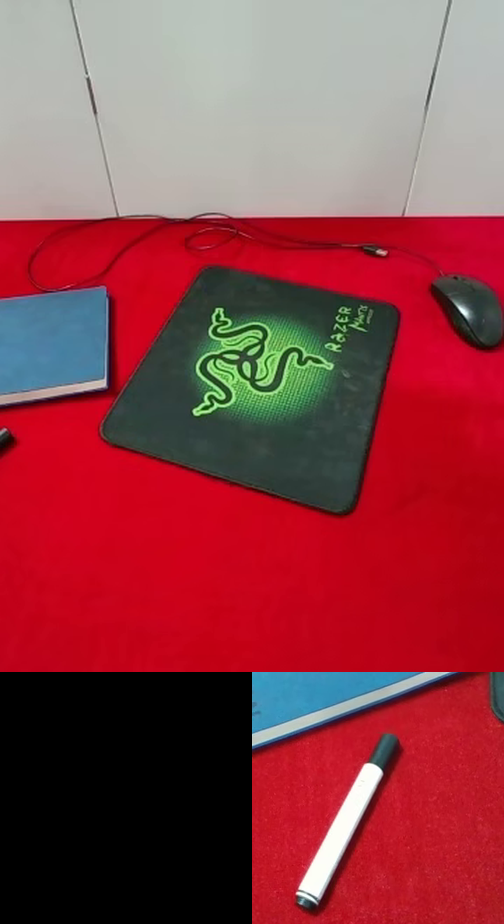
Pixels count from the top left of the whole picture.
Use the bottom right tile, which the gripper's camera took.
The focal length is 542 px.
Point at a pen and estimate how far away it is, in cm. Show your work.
Location: (349, 821)
Opposite edges: (336, 815), (358, 826)
Size in the image = √((358 - 336)² + (826 - 815)²) = 25 px
Physical size ≈ 1.7 cm
Depth = focal length × physical size / size in the image = 542 × 1.7 / 25 = 36.9 cm
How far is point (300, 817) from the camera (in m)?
0.409
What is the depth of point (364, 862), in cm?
38.4
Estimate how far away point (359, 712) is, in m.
0.456
